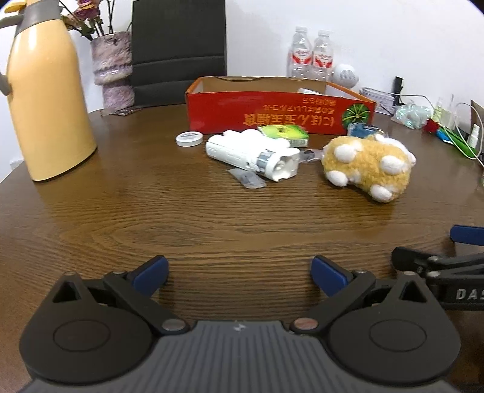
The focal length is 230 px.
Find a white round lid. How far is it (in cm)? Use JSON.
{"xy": [190, 139], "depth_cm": 31.2}
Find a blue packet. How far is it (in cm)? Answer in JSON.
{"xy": [363, 130], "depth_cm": 31.4}
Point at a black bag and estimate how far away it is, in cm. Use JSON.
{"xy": [178, 45], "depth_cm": 44.2}
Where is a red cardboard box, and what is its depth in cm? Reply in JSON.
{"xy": [278, 116], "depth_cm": 33.6}
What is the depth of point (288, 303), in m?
0.132
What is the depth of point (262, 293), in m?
0.139
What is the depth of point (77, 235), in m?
0.173
